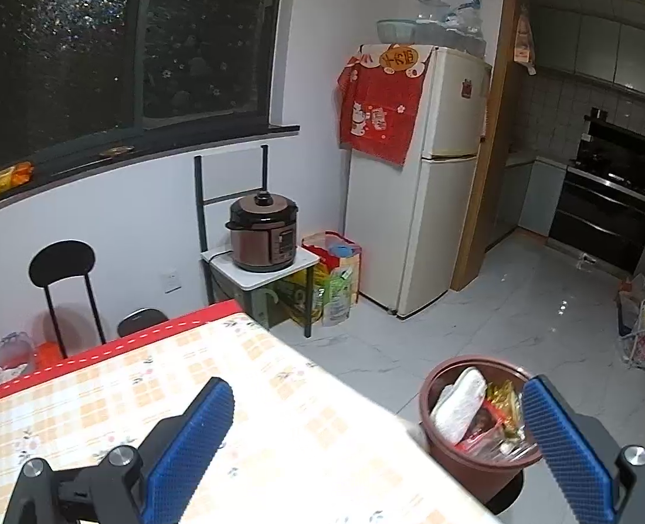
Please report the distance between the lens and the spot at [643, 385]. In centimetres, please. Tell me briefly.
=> Roughly 132 cm from the viewpoint.
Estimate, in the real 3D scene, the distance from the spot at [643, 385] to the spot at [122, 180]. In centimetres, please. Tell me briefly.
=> Close to 272 cm.
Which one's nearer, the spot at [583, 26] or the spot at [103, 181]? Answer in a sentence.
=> The spot at [103, 181] is in front.
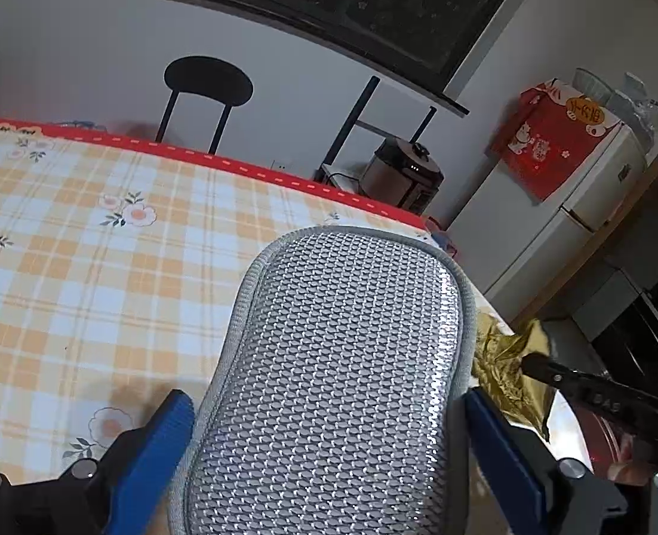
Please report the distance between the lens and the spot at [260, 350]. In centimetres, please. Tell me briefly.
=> Roughly 12 cm from the viewpoint.
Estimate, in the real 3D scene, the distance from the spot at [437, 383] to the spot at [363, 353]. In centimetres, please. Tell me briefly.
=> Close to 3 cm.
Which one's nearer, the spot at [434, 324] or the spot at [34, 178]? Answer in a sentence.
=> The spot at [434, 324] is in front.
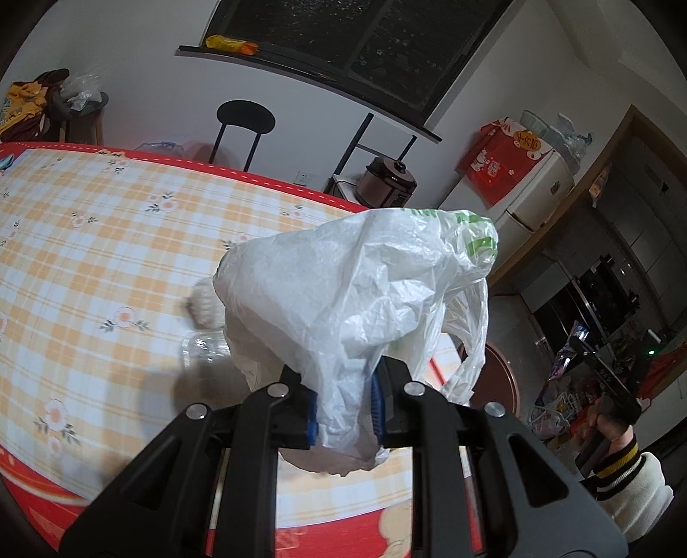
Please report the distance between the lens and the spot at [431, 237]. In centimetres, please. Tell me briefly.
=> Roughly 11 cm from the viewpoint.
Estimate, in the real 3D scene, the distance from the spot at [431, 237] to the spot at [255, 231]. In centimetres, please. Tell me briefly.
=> Close to 40 cm.
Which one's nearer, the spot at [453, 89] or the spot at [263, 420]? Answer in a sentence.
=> The spot at [263, 420] is in front.
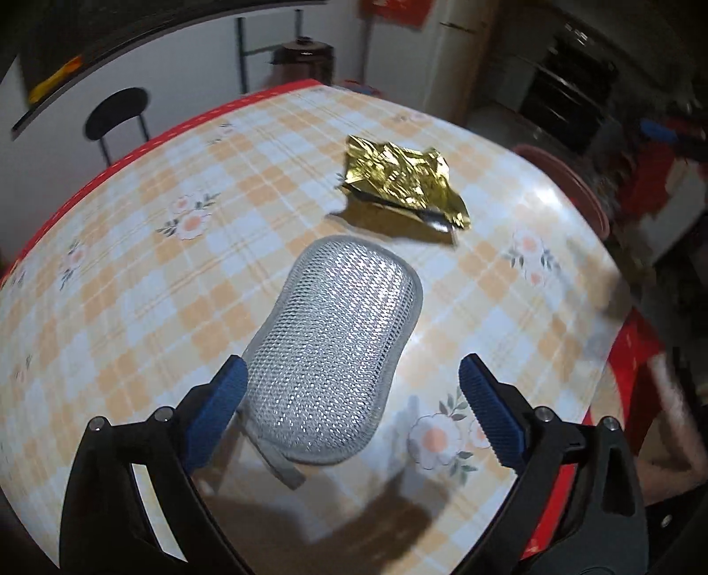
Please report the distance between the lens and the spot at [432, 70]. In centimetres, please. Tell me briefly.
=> Roughly 108 cm from the viewpoint.
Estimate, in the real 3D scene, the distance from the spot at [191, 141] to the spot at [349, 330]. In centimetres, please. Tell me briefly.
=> Close to 35 cm.
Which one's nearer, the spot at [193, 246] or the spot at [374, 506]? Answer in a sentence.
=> The spot at [374, 506] is in front.
